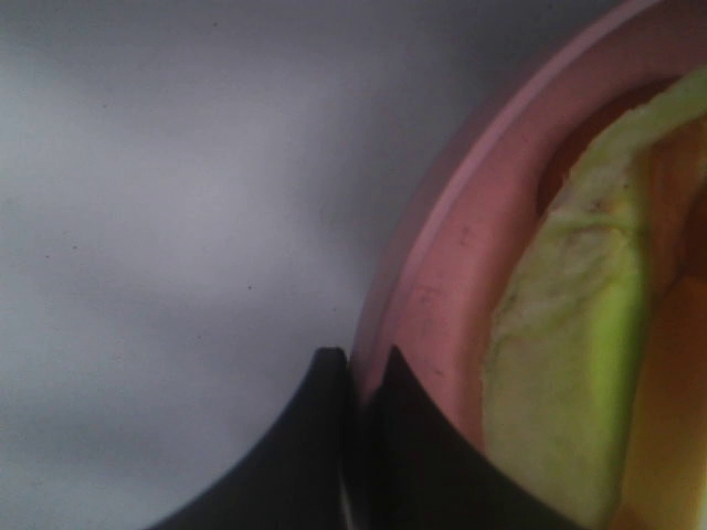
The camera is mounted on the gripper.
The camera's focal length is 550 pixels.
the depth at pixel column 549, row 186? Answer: Depth: 0.125 metres.
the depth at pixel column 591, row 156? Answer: Depth: 0.122 metres.
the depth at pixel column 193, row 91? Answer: Depth: 0.201 metres.
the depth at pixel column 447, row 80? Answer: Depth: 0.240 metres.
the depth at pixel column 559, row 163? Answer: Depth: 0.124 metres.
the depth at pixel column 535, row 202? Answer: Depth: 0.127 metres.
